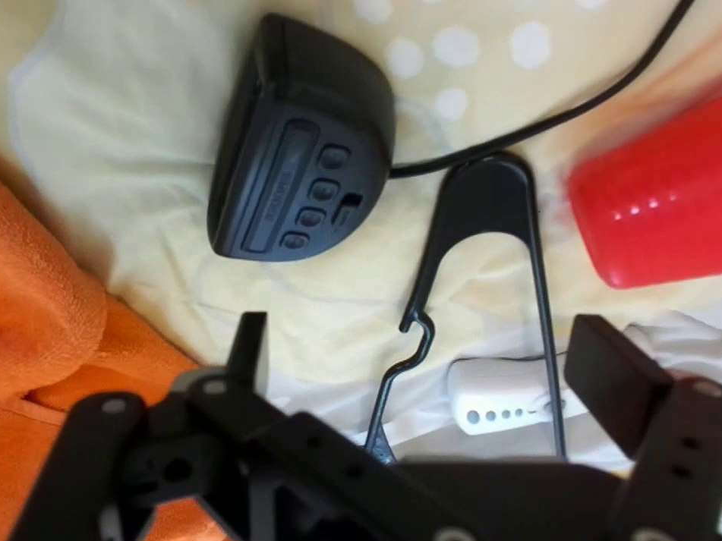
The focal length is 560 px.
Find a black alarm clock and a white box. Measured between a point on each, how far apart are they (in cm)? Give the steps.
Black alarm clock: at (307, 167), depth ≈ 20.6 cm
White box: at (505, 395), depth ≈ 35.7 cm
Difference across the image ≈ 17.2 cm
Depth difference = 35.7 - 20.6 = 15.1 cm
Straight-line distance = √(difference across the image² + depth difference²) = √(17.2² + 15.1²) = 22.9 cm
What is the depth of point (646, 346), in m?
0.358
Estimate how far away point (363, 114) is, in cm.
19.6
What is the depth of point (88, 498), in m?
0.084
